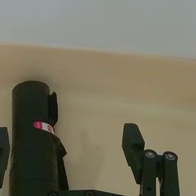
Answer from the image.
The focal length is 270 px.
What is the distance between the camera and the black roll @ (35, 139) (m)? 0.266 metres or so.
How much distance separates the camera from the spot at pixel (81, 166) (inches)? Looks like 12.3 inches.
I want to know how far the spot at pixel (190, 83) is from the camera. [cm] Looks like 34.5 centimetres.
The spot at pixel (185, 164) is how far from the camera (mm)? Depth: 327 millimetres.
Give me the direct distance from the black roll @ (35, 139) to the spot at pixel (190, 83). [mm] I get 196 millimetres.
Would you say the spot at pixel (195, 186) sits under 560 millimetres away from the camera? Yes.
